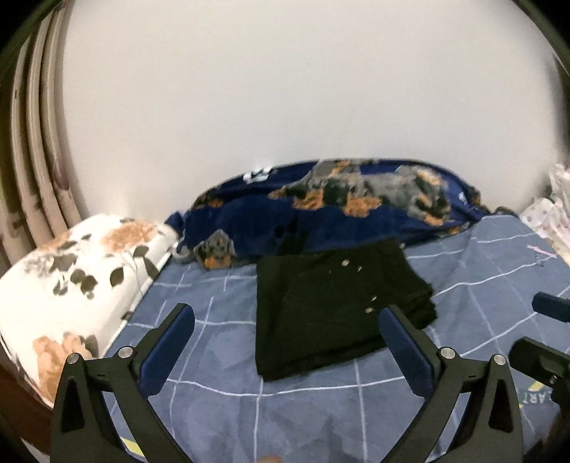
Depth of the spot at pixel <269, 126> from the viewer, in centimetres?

49.8 centimetres

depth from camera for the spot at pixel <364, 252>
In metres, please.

0.366 metres

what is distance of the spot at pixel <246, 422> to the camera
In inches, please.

7.4 inches

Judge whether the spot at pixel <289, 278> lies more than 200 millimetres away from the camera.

Yep

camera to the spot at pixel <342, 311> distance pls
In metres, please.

0.290 metres

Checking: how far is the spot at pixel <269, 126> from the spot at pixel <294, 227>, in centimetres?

27.8 centimetres

